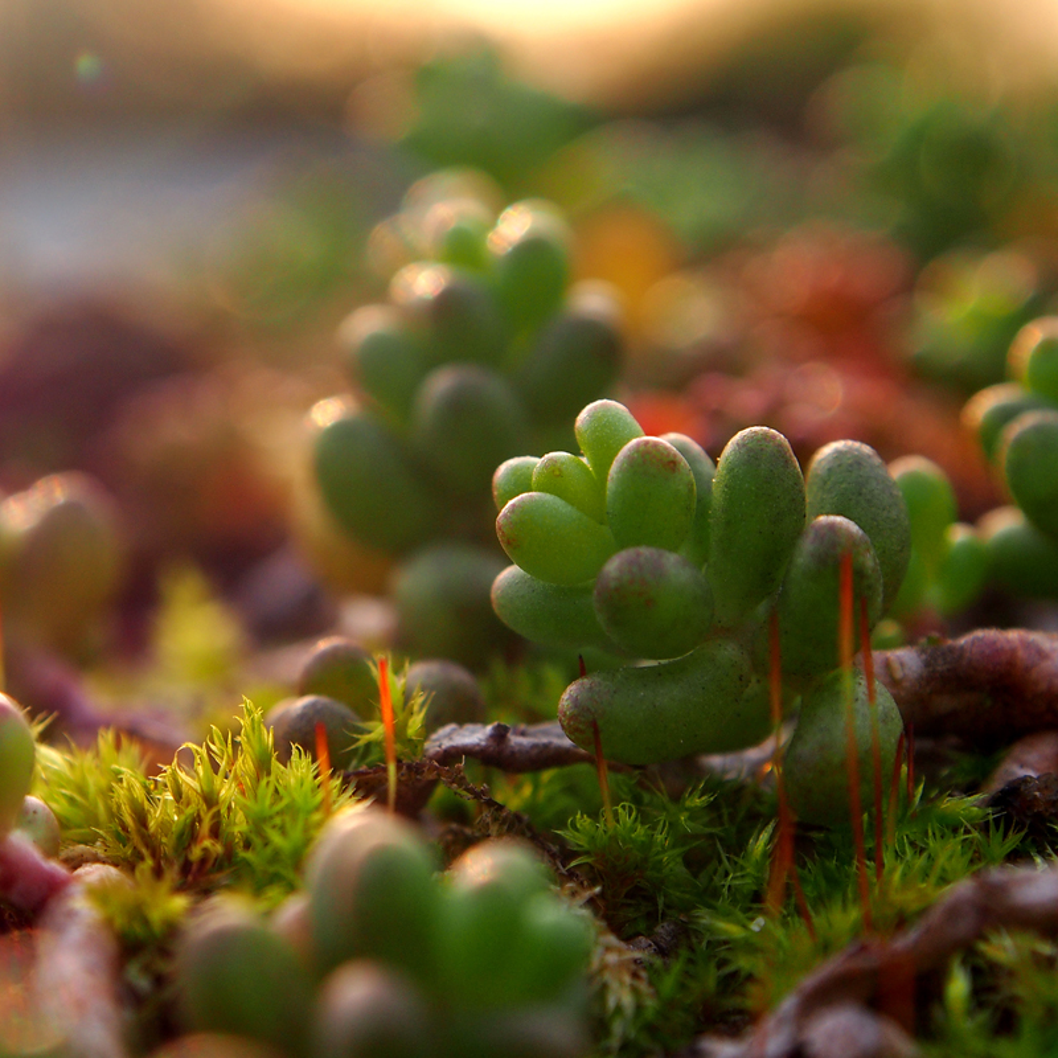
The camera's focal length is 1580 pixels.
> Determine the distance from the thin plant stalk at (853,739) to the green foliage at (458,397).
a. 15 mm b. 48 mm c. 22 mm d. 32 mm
b
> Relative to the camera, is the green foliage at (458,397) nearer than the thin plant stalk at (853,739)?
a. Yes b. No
b
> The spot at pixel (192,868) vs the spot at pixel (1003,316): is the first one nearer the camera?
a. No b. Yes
b
